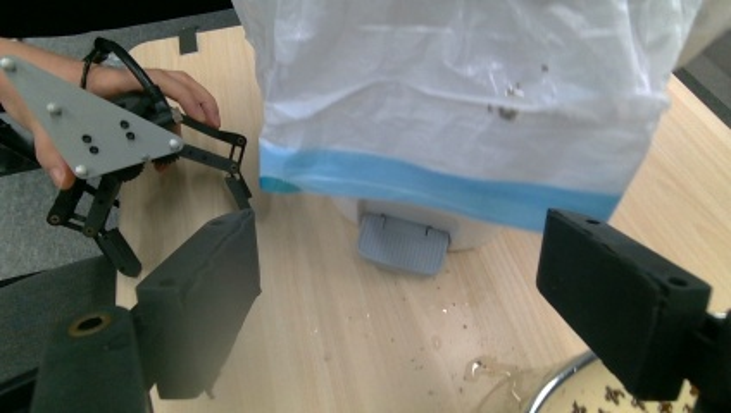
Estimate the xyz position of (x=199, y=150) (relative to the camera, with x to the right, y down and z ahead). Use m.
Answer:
(-0.129, -0.043, 0.292)

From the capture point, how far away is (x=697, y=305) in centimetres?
6.2

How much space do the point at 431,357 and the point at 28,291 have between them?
1.284ft

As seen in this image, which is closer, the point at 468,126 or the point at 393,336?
the point at 468,126

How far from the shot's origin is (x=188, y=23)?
147.4 centimetres

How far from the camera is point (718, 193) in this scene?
34.7 centimetres

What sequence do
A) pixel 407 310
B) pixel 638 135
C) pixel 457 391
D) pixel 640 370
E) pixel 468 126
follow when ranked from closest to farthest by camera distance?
pixel 640 370 < pixel 638 135 < pixel 468 126 < pixel 457 391 < pixel 407 310

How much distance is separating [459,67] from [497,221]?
0.058 metres

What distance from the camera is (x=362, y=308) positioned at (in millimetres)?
292

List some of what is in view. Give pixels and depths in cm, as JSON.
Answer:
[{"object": "white bag", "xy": [466, 95], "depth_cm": 12.4}, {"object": "metal bowl", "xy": [559, 393], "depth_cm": 15.3}]

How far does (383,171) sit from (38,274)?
41.9cm

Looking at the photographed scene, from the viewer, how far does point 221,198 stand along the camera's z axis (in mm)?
342

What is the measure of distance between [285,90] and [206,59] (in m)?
0.350

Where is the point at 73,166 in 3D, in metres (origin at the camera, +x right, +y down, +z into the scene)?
(-0.172, -0.023, 0.219)

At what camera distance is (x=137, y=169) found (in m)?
0.275

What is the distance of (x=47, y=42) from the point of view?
141.7cm

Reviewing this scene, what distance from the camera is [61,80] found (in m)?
0.208

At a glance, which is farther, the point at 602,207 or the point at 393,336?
the point at 393,336
